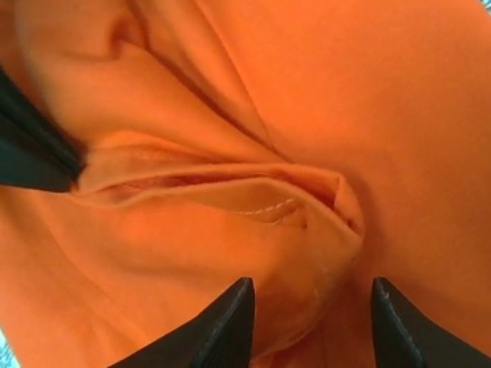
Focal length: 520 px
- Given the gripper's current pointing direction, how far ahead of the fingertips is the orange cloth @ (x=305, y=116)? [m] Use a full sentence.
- The axial distance from the jaws to the orange cloth @ (x=305, y=116) is 0.047 metres.
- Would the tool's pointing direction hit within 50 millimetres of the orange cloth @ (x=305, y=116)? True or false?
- True.
